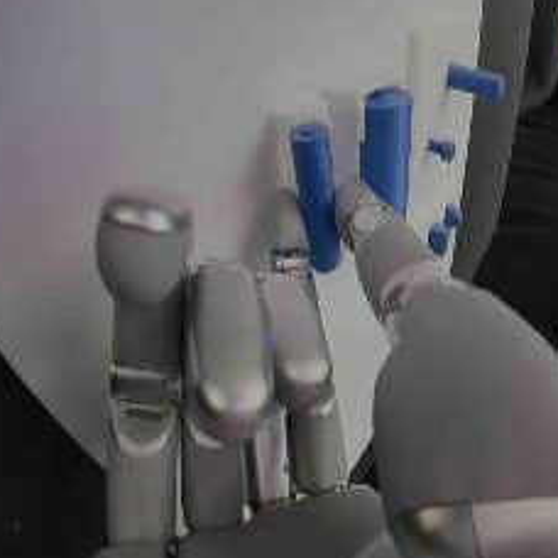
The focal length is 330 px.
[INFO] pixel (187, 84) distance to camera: 4 inches.
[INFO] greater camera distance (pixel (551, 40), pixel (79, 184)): Pixel (551, 40).
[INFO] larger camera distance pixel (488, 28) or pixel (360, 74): Pixel (488, 28).
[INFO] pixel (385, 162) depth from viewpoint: 6 inches.
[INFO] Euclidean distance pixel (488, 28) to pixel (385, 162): 11 inches.
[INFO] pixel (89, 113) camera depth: 3 inches.
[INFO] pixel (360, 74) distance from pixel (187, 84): 4 inches.
